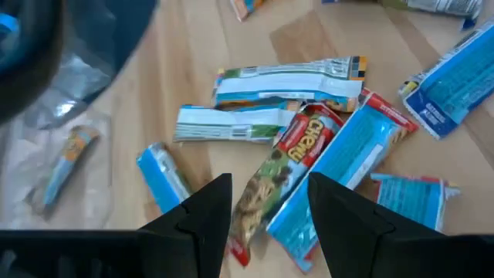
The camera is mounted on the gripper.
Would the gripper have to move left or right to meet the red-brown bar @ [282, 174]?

right

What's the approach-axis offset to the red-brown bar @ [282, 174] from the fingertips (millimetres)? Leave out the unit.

60

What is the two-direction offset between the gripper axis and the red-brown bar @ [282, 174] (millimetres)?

right: 13 and down: 25

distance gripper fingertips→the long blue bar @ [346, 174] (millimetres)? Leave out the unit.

67

